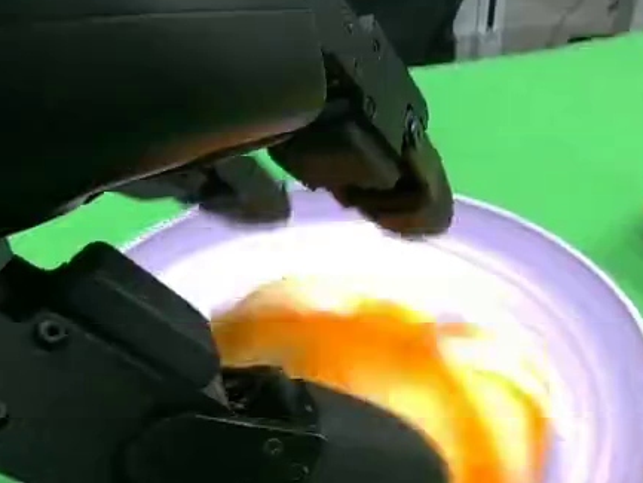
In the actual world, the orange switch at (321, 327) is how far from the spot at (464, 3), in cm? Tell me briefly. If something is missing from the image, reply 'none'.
none
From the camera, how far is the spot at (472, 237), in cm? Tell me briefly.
The spot at (472, 237) sits about 25.1 centimeters away.
